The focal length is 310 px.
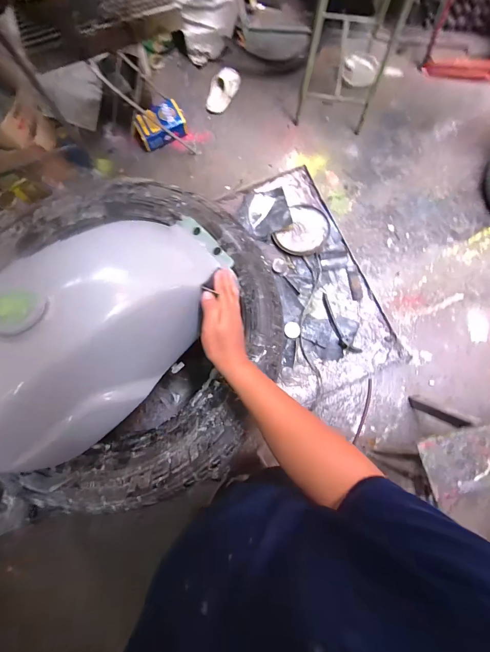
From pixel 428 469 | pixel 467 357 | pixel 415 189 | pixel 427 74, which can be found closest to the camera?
pixel 428 469

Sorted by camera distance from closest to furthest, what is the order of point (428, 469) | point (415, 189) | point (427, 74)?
point (428, 469) → point (415, 189) → point (427, 74)

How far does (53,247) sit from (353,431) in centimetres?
132.3

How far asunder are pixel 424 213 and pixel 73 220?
164.1cm

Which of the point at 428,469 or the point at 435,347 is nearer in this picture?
the point at 428,469

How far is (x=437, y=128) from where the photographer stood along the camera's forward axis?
1748 millimetres

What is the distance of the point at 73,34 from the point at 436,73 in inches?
74.28

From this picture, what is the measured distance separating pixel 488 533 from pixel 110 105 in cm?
260.1

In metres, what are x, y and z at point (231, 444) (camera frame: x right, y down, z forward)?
(-0.023, 0.207, 0.537)

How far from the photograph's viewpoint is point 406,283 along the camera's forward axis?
1524 mm

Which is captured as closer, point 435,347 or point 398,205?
point 435,347

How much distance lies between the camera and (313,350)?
0.774 metres

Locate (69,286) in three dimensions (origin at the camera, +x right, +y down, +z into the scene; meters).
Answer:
(-0.260, -0.059, 0.458)

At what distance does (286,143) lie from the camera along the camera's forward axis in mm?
1755

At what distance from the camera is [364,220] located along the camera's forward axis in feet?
5.293

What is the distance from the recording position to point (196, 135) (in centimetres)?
172.0

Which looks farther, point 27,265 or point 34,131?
point 34,131

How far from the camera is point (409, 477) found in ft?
3.424

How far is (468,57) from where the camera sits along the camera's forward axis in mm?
1732

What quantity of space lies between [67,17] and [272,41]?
4.549 ft

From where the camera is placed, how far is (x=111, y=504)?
529 millimetres

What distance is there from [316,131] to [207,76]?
0.742 metres

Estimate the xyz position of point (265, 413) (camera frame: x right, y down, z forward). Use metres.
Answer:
(0.029, 0.124, 0.436)
